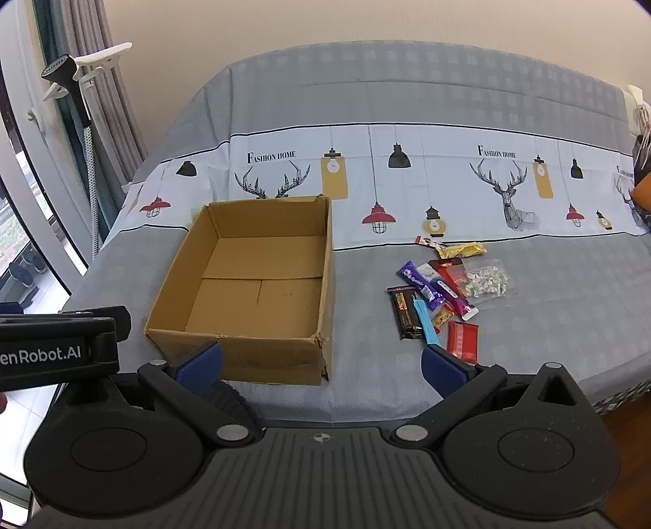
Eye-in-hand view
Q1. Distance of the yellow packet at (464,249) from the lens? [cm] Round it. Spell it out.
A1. sixty-three centimetres

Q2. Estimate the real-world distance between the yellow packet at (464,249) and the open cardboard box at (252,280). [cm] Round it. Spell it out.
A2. forty-six centimetres

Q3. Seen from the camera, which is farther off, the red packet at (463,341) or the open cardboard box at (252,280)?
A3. the open cardboard box

